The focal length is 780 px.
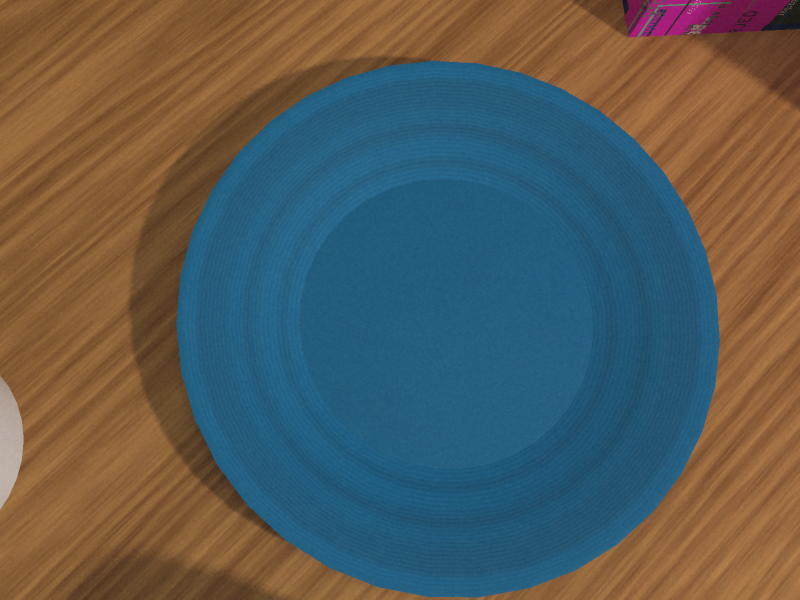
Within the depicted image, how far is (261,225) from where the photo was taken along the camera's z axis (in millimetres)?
325

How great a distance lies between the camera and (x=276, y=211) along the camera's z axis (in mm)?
328

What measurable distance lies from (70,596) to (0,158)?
0.185 m

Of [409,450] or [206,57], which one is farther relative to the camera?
[206,57]

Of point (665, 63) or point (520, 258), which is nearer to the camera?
point (520, 258)

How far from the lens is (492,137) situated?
0.343 m

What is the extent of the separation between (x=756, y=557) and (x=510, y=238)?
0.168 m

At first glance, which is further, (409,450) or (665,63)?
(665,63)

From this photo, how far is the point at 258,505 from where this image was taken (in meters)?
0.292

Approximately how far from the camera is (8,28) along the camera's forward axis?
350 mm

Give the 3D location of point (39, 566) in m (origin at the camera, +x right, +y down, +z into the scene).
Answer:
(-0.140, 0.104, 0.303)

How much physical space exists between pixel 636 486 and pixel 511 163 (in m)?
0.146

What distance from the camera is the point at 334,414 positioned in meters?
0.320

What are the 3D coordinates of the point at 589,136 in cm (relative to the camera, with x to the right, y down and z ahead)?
(8.2, -7.1, 33.8)

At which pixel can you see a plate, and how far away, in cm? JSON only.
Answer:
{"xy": [448, 329], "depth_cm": 33.1}

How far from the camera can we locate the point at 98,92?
1.138 ft

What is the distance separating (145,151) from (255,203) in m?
0.061

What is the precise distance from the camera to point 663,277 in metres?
0.330
